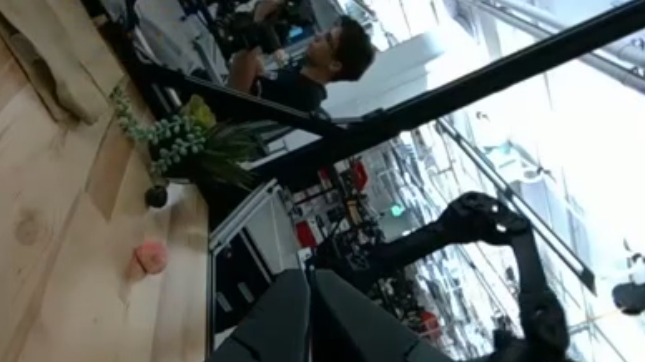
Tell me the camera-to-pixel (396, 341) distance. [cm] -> ~7.4 cm
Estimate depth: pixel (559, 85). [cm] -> ~394.6 cm
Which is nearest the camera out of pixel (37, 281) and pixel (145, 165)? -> pixel (37, 281)
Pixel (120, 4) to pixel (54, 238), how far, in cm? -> ~41.6 cm
